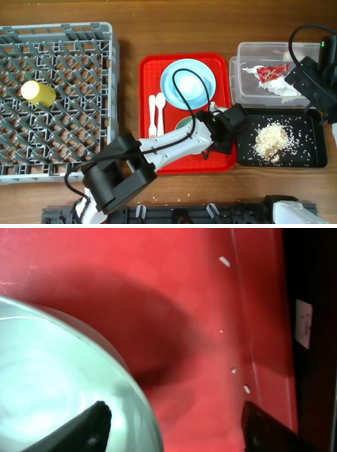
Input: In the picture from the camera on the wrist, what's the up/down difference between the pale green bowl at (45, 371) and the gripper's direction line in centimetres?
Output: Up by 1.6 cm
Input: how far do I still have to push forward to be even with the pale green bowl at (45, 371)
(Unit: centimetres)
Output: ~1.0 cm
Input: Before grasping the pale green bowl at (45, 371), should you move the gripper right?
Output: No
